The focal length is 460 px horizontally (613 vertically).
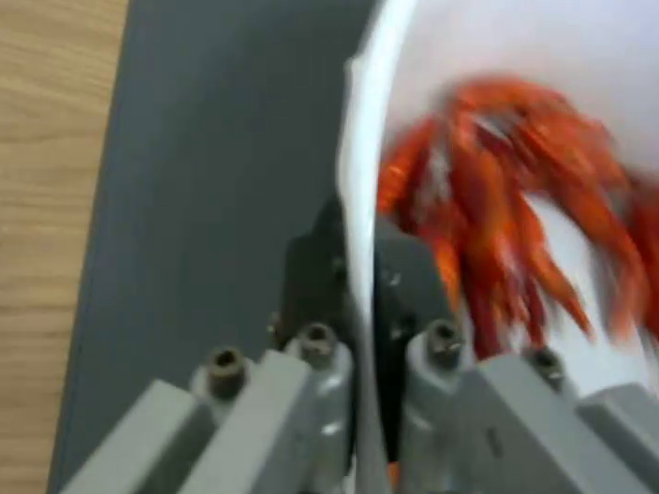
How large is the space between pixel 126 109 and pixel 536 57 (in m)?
0.185

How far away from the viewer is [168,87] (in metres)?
0.206

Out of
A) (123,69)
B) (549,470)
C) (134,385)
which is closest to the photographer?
(549,470)

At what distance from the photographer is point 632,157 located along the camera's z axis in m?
0.217

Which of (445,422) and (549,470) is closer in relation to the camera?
(549,470)

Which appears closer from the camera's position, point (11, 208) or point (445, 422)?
point (445, 422)

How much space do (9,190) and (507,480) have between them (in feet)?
0.638

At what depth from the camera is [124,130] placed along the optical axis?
0.195 m

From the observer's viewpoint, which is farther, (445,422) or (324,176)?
(324,176)

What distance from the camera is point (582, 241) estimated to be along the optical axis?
0.718ft

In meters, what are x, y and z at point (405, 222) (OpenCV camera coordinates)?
(0.033, -0.008, 0.199)

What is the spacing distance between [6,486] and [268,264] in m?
0.112

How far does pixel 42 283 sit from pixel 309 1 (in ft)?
0.543

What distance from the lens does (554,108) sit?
21.5cm

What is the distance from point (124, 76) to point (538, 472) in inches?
7.85

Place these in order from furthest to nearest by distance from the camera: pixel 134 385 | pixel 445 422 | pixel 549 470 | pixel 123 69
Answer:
pixel 123 69
pixel 134 385
pixel 445 422
pixel 549 470

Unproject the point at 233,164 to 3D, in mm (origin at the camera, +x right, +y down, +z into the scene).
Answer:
(-44, -28, 205)

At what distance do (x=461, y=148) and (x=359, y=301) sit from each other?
0.114 meters

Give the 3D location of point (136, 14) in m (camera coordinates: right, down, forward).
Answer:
(-0.093, -0.084, 0.211)

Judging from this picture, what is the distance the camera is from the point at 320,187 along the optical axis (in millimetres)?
214

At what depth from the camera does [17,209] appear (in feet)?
0.581

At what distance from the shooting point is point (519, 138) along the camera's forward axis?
21.6cm

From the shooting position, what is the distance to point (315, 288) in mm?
112
